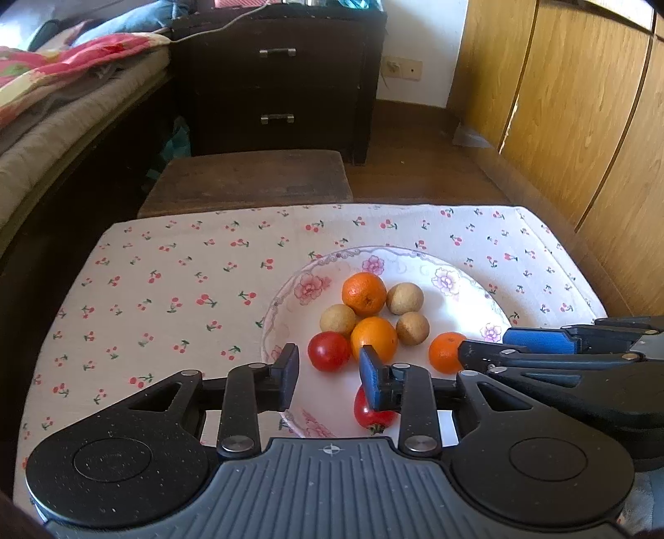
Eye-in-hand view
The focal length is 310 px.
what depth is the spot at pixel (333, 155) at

~44.9 centimetres.

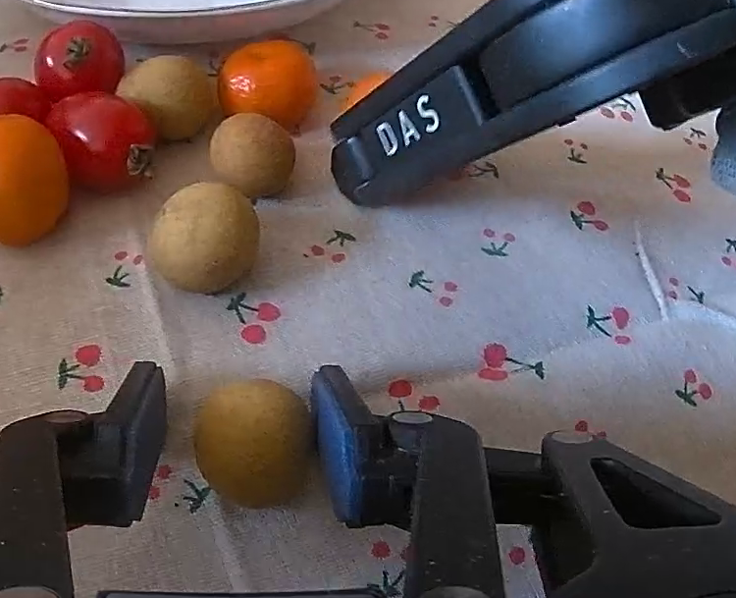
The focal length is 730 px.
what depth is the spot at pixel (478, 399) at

~18.4 centimetres.

